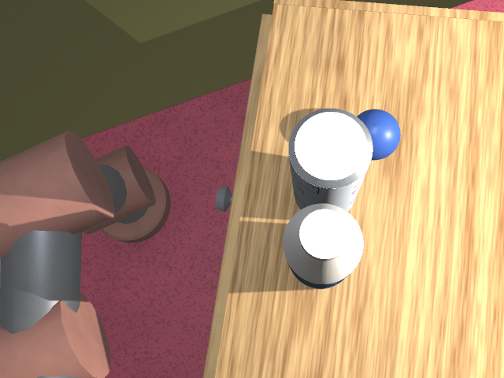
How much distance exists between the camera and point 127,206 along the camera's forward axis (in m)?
0.700

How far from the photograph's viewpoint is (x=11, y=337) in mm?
462

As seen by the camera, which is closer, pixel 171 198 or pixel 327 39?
pixel 327 39

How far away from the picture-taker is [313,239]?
317mm

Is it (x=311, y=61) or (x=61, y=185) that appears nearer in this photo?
(x=61, y=185)

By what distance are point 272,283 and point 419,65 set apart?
0.235 m

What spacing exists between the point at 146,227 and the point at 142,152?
0.134 metres

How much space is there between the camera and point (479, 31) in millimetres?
481

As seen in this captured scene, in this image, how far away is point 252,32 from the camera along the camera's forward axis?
1.861 m

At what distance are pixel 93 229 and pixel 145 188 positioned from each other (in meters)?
0.088

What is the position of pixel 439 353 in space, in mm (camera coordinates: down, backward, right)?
(131, -425, 149)

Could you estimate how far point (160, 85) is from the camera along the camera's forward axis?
185.2 centimetres

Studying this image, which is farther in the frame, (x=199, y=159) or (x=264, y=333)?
(x=199, y=159)

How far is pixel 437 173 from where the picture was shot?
457 millimetres

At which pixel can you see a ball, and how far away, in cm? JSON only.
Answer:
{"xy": [381, 131], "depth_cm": 42.7}

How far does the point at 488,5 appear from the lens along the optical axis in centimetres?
85.2

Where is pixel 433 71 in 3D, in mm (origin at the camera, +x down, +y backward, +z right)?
(-106, -478, 163)

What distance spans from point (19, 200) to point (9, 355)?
0.133m

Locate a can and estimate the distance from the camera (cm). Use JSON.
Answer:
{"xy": [329, 157], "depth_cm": 33.2}
